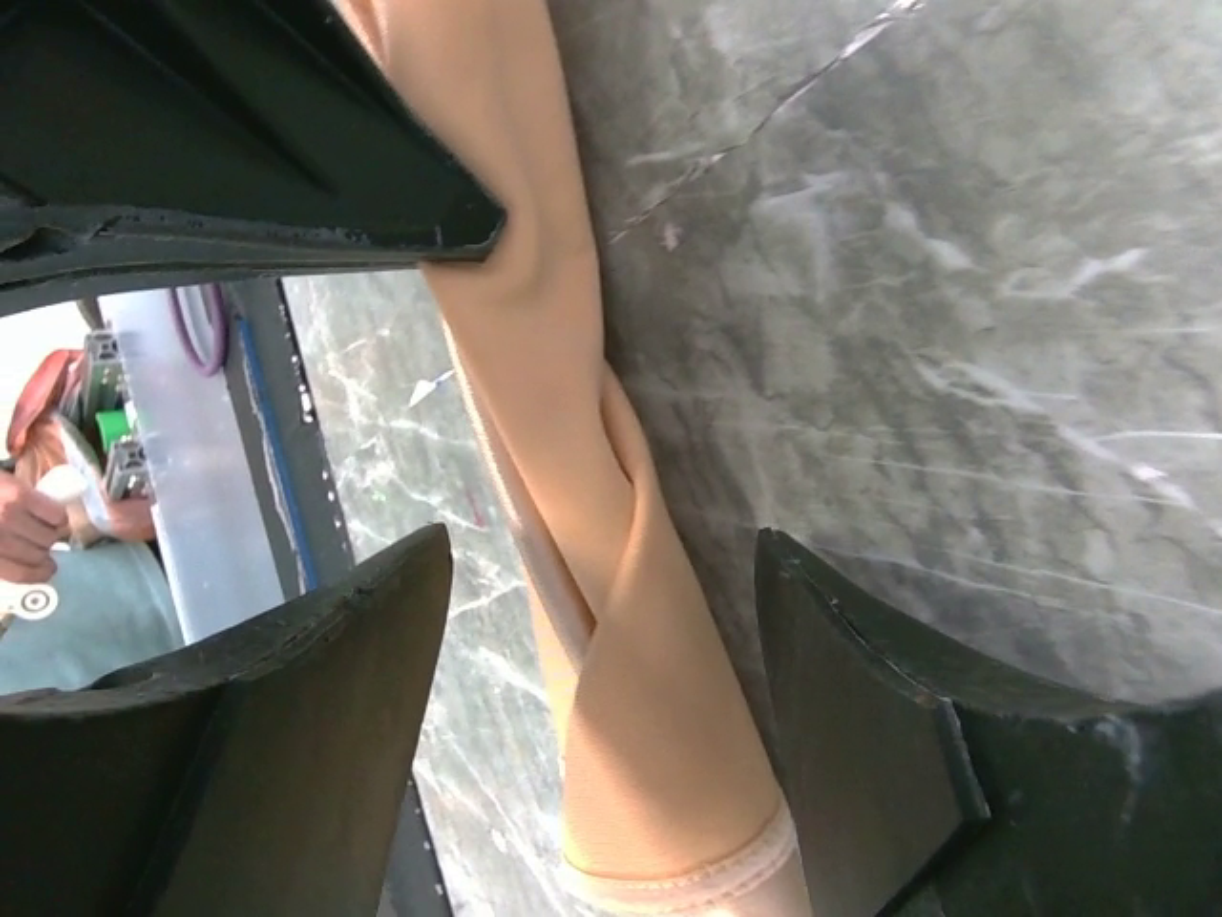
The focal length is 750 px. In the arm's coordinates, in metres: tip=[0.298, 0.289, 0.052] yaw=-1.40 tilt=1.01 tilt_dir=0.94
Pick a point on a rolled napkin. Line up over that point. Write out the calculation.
Rolled napkin: pixel (650, 709)
Spot straight below the gripper: (616, 542)
Offset right in the image ≈ 0.012 m
Offset up in the image ≈ -0.032 m
Image right, in the arm's axes = (cos(yaw), sin(yaw)) = (cos(-1.40), sin(-1.40)) = (0.170, -0.985)
Image up, in the arm's axes = (-sin(yaw), cos(yaw)) = (0.985, 0.170)
Move = offset right × image right + offset up × image up = 0.012 × (0.170, -0.985) + (-0.032) × (0.985, 0.170) = (-0.029, -0.017) m
Target = tip + move = (0.298, 0.289) + (-0.029, -0.017) = (0.269, 0.272) m
Length of the move = √((-0.029)² + (-0.017)²) = 0.034 m
Lined up to begin with (within 0.02 m)? 0.034 ≥ 0.02, so no
